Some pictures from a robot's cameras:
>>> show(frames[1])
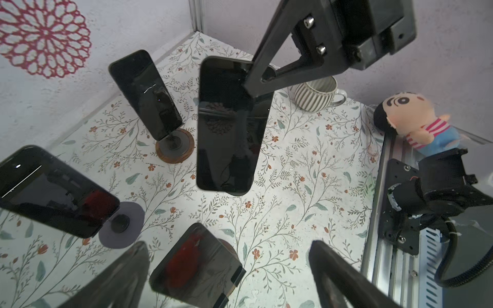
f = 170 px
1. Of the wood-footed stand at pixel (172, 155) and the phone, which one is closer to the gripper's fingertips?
the phone
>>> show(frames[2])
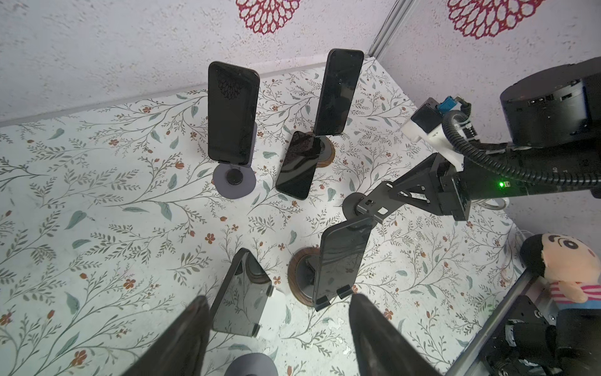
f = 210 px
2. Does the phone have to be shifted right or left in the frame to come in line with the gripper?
left
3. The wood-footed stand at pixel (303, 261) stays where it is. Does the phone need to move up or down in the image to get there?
down
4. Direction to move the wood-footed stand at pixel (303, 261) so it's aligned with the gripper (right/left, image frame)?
left
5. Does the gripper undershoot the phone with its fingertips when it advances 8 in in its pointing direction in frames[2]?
yes
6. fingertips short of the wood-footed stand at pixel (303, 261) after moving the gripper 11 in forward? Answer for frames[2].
no
